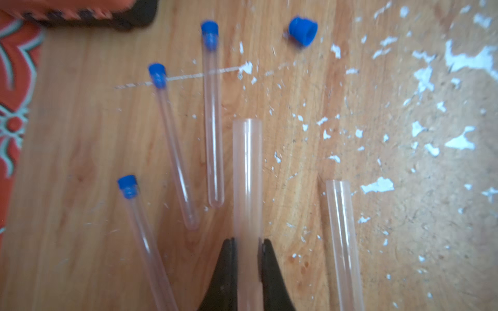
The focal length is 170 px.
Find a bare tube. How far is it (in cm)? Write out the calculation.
Pixel: (341, 217)
Edge pixels: (333, 247), (356, 244)
Span in the image = √((356 − 333)² + (247 − 244)²) = 23 px
Real span ≈ 1.6 cm
Depth = focal length × real span ÷ span in the image = 170 × 1.6 ÷ 23 = 11.8 cm
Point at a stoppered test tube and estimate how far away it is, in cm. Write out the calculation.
Pixel: (210, 26)
Edge pixels: (209, 20), (216, 207)
Span in the image = √((216 − 209)² + (207 − 20)²) = 187 px
Real span ≈ 16.7 cm
Depth = focal length × real span ÷ span in the image = 170 × 16.7 ÷ 187 = 15.2 cm
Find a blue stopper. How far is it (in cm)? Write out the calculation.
Pixel: (303, 28)
Edge pixels: (291, 20), (314, 37)
Span in the image = √((314 − 291)² + (37 − 20)²) = 29 px
Real span ≈ 2.2 cm
Depth = focal length × real span ÷ span in the image = 170 × 2.2 ÷ 29 = 12.9 cm
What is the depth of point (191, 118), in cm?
17.7
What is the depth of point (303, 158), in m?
0.140
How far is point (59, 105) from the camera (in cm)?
25.2
